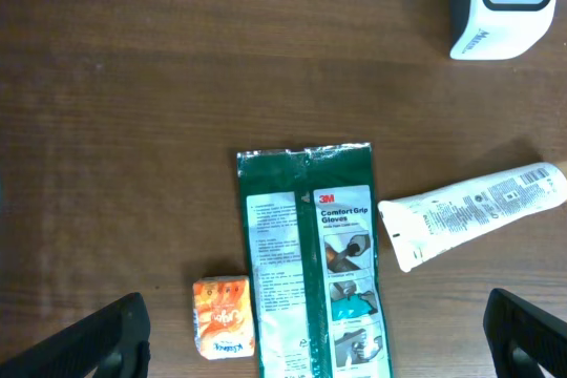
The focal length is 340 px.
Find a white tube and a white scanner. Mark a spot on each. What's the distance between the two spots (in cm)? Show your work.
White tube: at (436, 219), depth ≈ 35.4 cm
White scanner: at (499, 26), depth ≈ 33.7 cm
Difference in the image plane ≈ 20.3 cm
Depth difference = 35.4 − 33.7 = 1.7 cm
Straight-line distance = √(difference in the image plane² + depth difference²) = √(20.3² + 1.7²) = 20.4 cm
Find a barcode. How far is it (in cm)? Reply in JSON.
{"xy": [536, 174], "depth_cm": 35.6}
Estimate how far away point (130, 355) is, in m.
0.087
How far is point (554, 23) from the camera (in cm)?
41.0
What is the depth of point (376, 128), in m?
0.378
